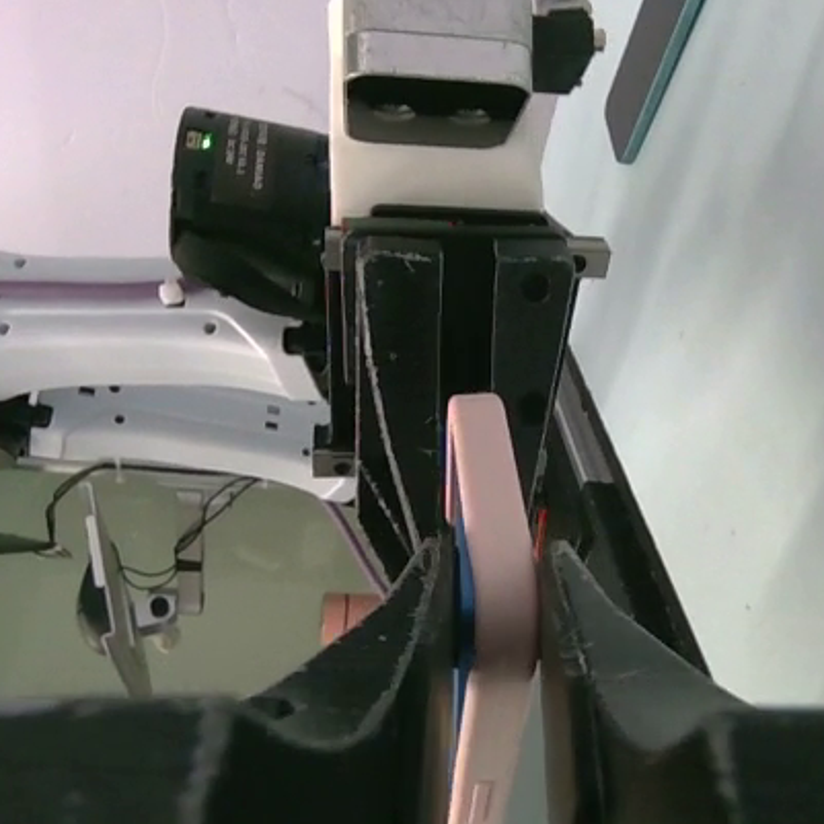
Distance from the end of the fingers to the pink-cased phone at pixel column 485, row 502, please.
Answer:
0.4 inches
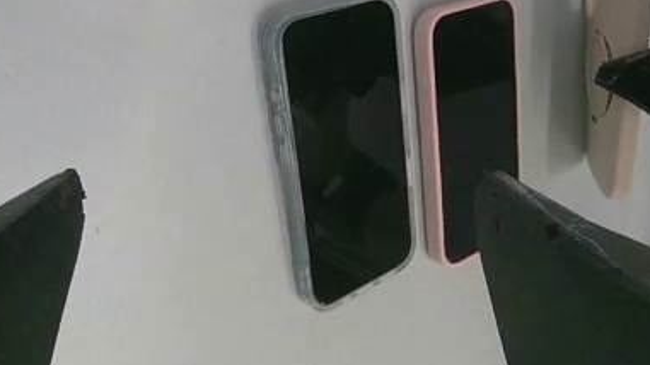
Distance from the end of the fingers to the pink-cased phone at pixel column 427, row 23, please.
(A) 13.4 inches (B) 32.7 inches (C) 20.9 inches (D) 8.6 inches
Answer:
D
